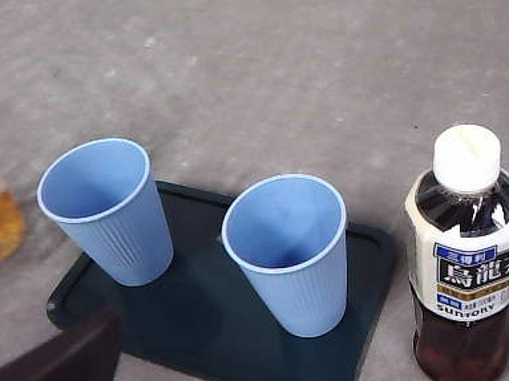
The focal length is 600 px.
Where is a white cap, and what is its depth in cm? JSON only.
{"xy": [467, 153], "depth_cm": 27.8}
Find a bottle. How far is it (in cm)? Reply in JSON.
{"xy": [467, 206], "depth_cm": 28.9}
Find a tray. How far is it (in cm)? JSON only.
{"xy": [198, 321], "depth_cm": 47.1}
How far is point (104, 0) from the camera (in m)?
0.836
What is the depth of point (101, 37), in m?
0.773
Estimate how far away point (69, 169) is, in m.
0.462
